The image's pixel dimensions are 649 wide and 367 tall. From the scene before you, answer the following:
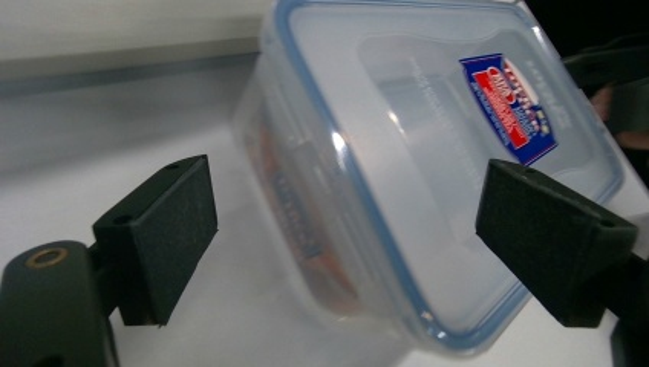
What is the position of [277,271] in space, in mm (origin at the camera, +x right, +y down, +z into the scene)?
(-20, 37, 141)

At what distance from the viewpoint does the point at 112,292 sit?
67 mm

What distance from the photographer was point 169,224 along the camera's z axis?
0.076m

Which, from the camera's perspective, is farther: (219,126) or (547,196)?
(219,126)

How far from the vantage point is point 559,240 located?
0.074m

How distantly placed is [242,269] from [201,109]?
2.92 inches

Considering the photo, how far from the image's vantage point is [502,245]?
0.092 meters

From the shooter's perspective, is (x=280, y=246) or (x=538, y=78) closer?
(x=280, y=246)

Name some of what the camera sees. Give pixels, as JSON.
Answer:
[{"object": "container", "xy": [429, 175]}]

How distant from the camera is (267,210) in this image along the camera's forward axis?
148 mm

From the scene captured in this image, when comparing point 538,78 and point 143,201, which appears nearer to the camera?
point 143,201

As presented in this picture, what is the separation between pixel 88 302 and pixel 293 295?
93 millimetres

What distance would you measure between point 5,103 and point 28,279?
0.298ft

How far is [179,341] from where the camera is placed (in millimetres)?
114

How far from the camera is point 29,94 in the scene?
11.8 cm

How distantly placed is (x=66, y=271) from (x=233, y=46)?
0.134 m

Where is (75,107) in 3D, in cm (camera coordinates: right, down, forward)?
(-9.4, -2.9, 12.5)

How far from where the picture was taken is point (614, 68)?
223 millimetres
